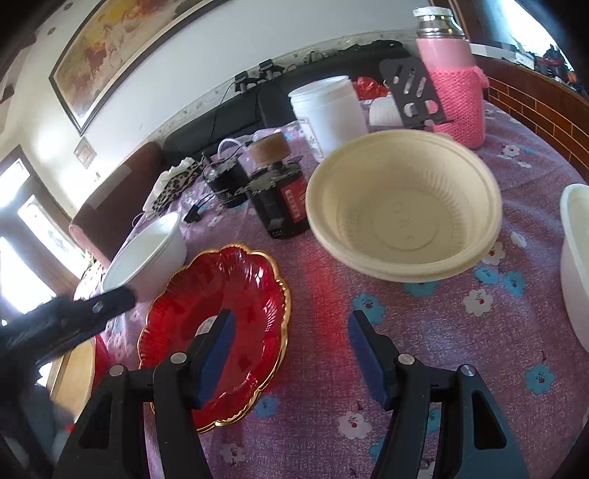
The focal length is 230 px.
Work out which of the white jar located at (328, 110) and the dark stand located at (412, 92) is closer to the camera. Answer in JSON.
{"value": "dark stand"}
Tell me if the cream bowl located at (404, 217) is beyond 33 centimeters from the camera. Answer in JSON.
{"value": false}
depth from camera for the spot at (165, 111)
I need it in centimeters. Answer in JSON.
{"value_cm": 128.7}
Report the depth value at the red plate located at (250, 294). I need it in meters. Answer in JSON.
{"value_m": 0.187}
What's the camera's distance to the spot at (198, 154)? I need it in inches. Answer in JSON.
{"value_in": 51.8}
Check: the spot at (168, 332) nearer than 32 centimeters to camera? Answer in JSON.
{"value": true}
